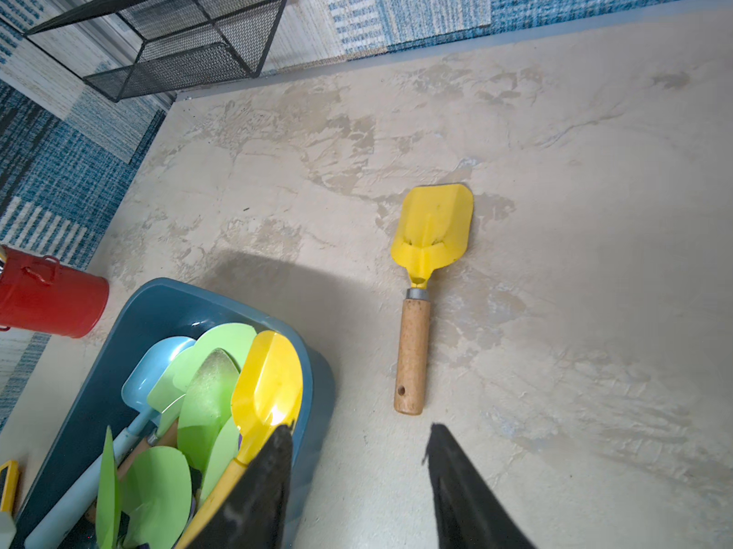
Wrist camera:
I'd like to know which is nearer the camera: point (46, 303) or point (574, 227).
Answer: Measured from the camera, the closer of point (46, 303) and point (574, 227) is point (574, 227).
Check whether point (441, 192) lies at a greater depth than the wooden handle seen at (413, 352). Yes or no?
Answer: yes
Distance from camera: which is greater, point (99, 37) or point (280, 358)?
Answer: Between point (99, 37) and point (280, 358), the greater distance from the camera belongs to point (99, 37).
How far away from the viewer does point (520, 331) sit (inches)?
Answer: Seen from the camera, point (520, 331) lies at a depth of 9.2 in.
Is point (0, 479) less than 7 in away from where the picture was taken? Yes or no?
Answer: no
